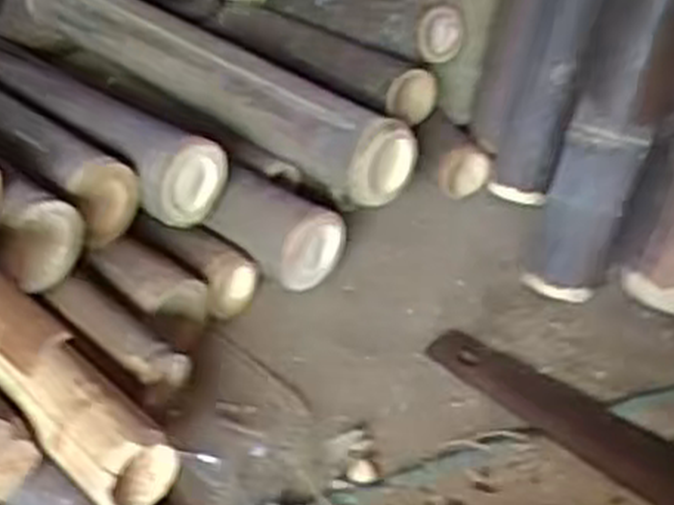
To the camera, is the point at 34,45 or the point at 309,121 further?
the point at 34,45

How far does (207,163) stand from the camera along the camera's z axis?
0.840 m

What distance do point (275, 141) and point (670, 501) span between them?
44.8cm

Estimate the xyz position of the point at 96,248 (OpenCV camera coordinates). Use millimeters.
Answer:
(-194, -3, 822)

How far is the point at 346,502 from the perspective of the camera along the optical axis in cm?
71.9

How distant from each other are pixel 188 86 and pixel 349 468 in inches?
17.04

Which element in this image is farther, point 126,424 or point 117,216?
point 117,216

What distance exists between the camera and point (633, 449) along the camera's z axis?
0.774 metres

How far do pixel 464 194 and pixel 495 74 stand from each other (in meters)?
0.137

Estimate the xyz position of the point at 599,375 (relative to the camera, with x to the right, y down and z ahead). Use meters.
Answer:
(0.204, 0.096, 0.840)

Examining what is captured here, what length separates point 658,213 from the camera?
85.9cm

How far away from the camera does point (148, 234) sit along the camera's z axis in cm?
85.2

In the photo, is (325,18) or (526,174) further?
(325,18)

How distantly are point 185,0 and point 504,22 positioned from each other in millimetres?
517

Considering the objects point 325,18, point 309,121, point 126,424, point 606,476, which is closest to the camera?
point 126,424

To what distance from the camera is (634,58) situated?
0.852 meters

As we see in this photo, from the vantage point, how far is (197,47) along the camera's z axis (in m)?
1.012

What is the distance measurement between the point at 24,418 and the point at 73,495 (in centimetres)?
5.8

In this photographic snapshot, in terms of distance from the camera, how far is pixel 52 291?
759mm

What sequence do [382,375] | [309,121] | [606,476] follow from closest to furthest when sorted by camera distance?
1. [606,476]
2. [382,375]
3. [309,121]

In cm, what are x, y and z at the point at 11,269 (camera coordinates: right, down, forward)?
(-23.6, 1.2, 73.2)

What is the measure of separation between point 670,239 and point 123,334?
1.441 feet

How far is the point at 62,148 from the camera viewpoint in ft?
2.633
